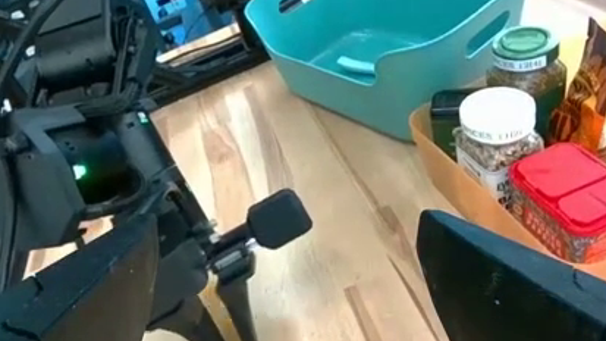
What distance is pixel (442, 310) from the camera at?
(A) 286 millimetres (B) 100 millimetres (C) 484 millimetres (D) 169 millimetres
B

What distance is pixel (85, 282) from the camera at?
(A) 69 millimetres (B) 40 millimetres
A

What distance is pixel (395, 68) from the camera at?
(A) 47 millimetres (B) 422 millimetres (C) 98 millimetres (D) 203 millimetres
B

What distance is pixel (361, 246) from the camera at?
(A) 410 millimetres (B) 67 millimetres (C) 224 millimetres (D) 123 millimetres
A

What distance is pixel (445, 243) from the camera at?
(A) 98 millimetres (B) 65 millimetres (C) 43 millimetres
A

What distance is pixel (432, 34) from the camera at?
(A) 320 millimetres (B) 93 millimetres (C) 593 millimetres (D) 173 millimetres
C

